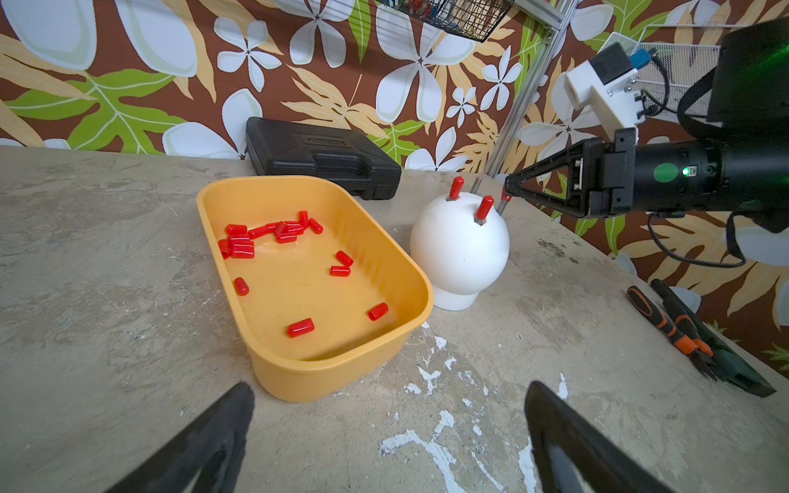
1. What is the Euclidean distance from the gripper fingertips to the yellow tray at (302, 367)? Report lengths in cm. Spell it out.
nine centimetres
2. how much sideways and how much vertical for the gripper to target the black case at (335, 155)
Report lengths in cm. Spell it out.
nine centimetres left, zero centimetres up
3. how far is the black case in front of gripper along the direction its pointing
Report lengths in cm. Spell it out.
forty-one centimetres
